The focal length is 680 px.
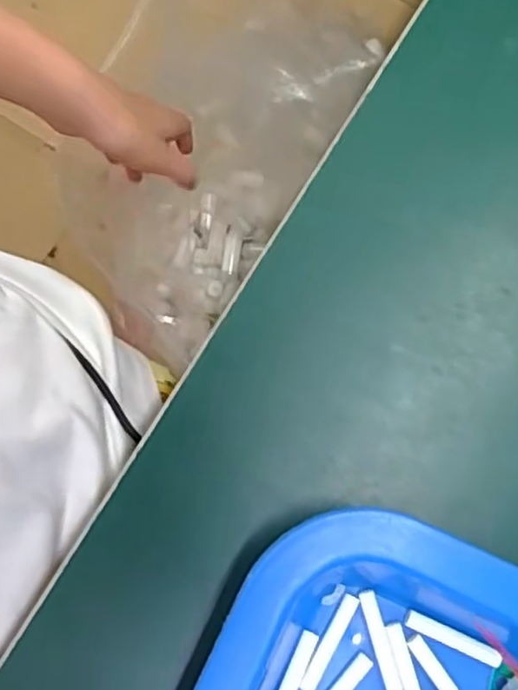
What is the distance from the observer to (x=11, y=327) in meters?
0.38

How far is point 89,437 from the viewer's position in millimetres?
382

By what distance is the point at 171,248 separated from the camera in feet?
2.84

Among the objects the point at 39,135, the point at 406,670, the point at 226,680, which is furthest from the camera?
the point at 39,135

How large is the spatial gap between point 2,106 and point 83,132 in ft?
2.42

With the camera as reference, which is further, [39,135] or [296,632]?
[39,135]

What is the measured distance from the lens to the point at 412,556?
0.18 meters

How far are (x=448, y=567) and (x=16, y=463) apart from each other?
9.84 inches

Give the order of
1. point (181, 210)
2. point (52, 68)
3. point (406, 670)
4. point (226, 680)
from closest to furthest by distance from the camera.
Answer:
point (226, 680) < point (406, 670) < point (52, 68) < point (181, 210)

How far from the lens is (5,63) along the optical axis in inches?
15.70

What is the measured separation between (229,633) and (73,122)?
0.35 m

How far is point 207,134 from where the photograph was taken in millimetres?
947

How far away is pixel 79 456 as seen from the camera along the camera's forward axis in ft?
1.23

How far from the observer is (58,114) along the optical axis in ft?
1.40

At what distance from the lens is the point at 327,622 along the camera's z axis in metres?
0.20

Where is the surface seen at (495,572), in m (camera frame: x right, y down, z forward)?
(0.063, 0.061, 0.175)

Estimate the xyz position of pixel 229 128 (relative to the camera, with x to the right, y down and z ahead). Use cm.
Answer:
(-3.8, -29.4, 94.3)

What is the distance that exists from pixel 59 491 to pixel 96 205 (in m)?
0.82

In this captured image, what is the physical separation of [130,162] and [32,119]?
71.1 centimetres

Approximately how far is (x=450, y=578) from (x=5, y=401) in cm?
25.9

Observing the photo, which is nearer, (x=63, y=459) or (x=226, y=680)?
(x=226, y=680)

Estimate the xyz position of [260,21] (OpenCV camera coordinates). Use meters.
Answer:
(0.004, -0.501, 1.083)

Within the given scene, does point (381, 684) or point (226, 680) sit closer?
point (226, 680)
